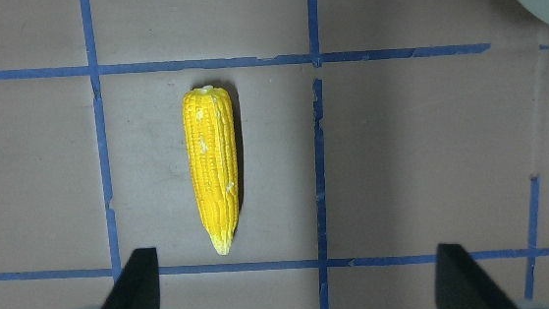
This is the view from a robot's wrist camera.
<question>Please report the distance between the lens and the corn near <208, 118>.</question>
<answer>45.0 centimetres</answer>
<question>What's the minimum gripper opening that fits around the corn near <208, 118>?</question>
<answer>4.8 centimetres</answer>
